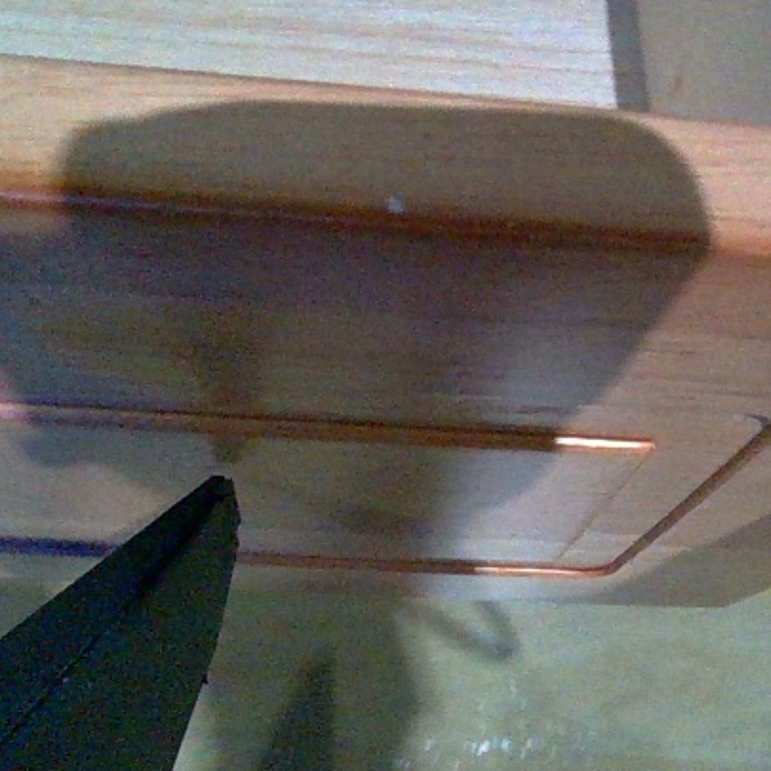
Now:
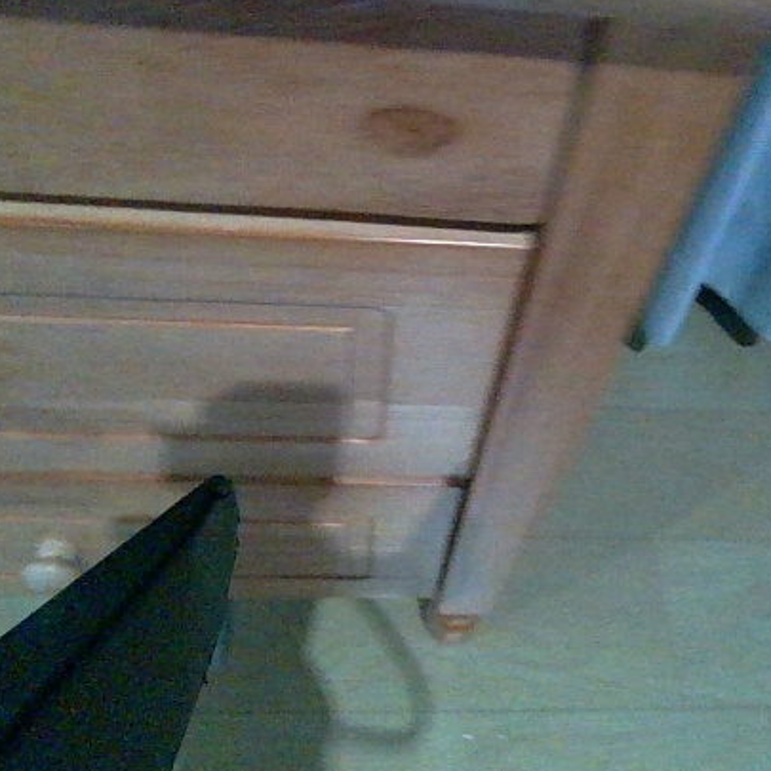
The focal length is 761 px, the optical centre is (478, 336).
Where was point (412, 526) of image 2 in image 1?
hidden
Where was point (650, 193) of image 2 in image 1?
out of view
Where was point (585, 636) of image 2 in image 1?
hidden
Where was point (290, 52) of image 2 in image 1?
out of view
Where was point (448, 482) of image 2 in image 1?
hidden
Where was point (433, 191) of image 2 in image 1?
out of view
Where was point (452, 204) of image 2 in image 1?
out of view
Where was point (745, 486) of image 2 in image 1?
out of view
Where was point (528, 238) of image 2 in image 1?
out of view
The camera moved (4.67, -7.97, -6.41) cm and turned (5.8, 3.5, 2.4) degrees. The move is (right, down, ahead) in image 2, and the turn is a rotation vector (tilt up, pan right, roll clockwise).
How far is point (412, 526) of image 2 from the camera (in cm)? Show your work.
In image 1: hidden, so can't triangulate
Depth by eye ≈ 34.8 cm
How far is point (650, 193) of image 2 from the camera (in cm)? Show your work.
In image 1: out of view, so can't triangulate
Depth by eye ≈ 19.3 cm
